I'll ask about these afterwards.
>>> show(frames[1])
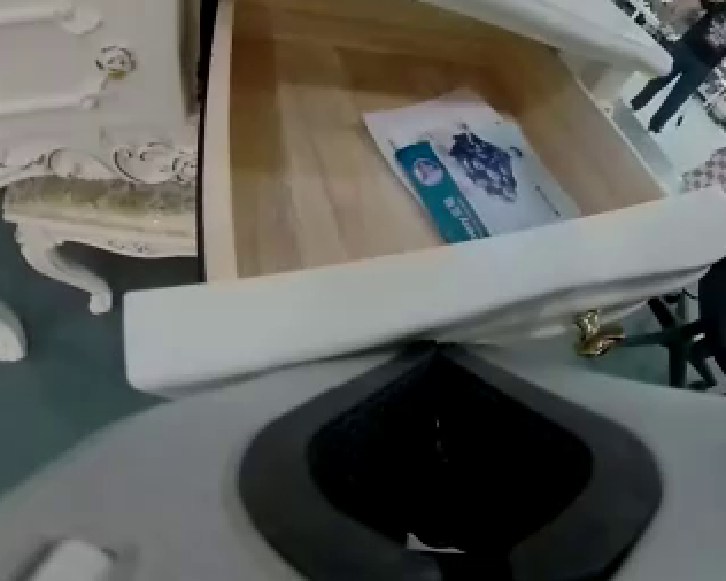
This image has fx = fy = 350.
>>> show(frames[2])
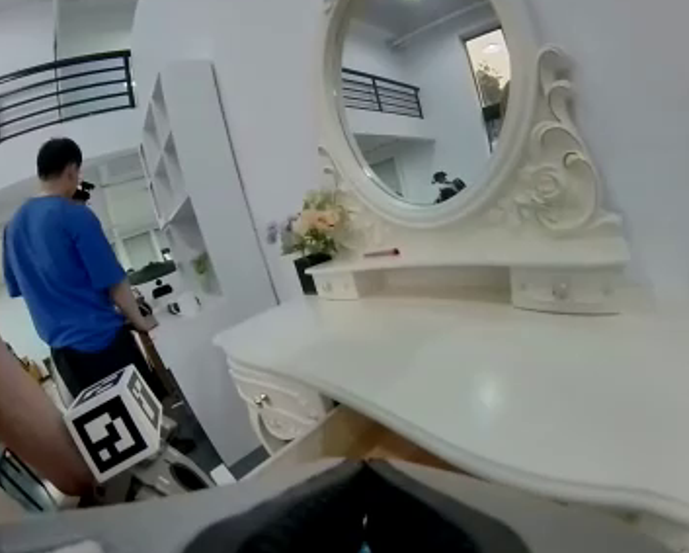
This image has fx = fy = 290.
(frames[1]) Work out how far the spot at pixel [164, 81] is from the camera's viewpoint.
7.5in

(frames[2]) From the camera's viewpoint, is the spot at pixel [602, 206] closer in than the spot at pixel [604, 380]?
No

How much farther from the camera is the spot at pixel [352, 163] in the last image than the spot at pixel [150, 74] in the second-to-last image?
23.5in

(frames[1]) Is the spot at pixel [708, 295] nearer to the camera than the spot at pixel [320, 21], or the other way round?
The spot at pixel [320, 21]

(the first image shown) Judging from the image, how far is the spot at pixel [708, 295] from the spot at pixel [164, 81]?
46.4in

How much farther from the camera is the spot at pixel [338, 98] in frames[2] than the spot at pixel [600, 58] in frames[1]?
22.2in

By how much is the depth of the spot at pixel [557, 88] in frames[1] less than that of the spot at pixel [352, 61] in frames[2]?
18.3in

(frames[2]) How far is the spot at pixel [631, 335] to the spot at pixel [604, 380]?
4.5in

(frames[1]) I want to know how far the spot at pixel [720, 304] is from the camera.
25.4in

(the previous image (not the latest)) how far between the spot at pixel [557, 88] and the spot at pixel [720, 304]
34.6in

